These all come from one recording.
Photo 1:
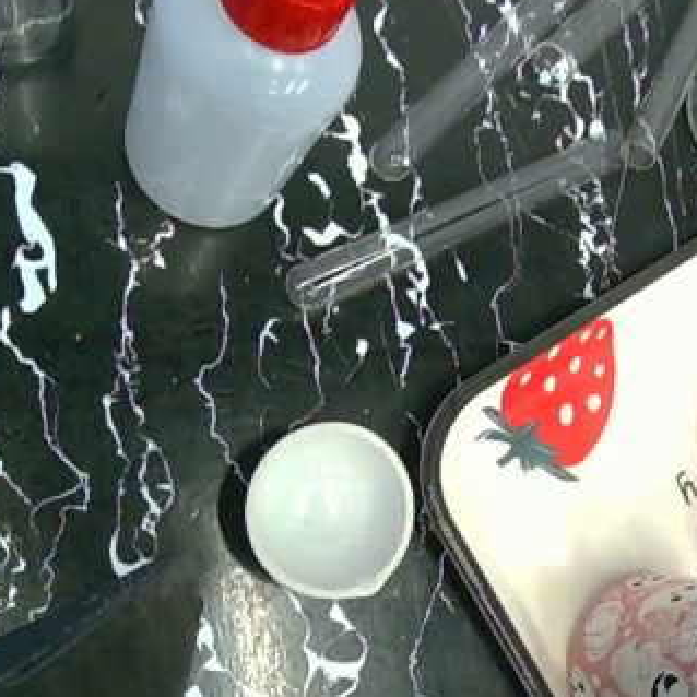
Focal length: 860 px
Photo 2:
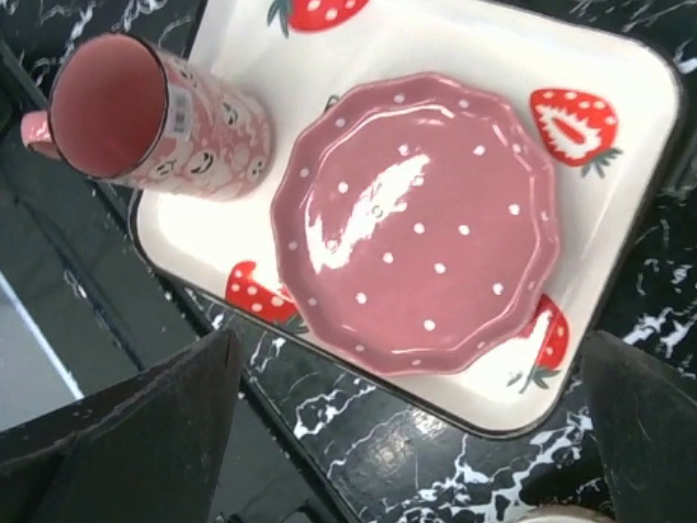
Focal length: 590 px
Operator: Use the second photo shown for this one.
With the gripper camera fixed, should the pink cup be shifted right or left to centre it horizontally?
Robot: right
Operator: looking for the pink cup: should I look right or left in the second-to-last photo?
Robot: right
